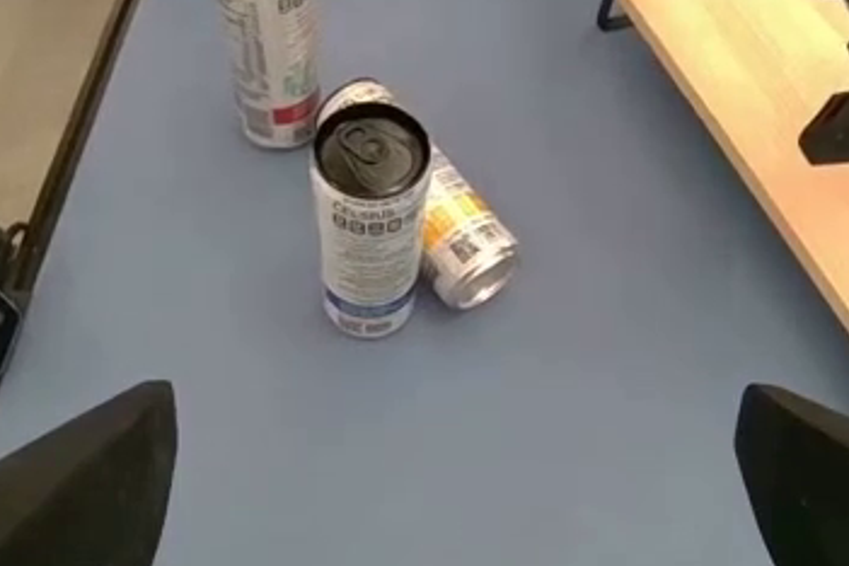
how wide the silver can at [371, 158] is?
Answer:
5.1 cm
